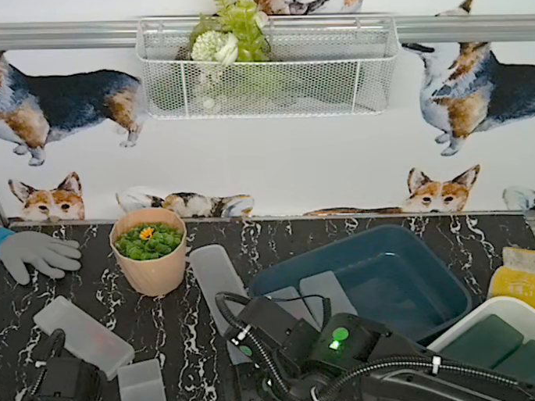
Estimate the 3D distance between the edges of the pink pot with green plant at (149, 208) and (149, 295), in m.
0.163
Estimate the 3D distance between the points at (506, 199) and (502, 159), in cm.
12.3
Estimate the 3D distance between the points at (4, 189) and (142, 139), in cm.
32.0
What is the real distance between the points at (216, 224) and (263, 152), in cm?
18.6
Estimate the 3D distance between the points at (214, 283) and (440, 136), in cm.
52.9
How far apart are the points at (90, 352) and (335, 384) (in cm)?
59.9
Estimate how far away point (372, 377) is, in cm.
53.6
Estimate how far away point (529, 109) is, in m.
1.093
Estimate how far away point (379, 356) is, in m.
0.548
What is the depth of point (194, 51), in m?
0.873
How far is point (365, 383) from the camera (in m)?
0.535
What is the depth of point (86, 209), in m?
1.269
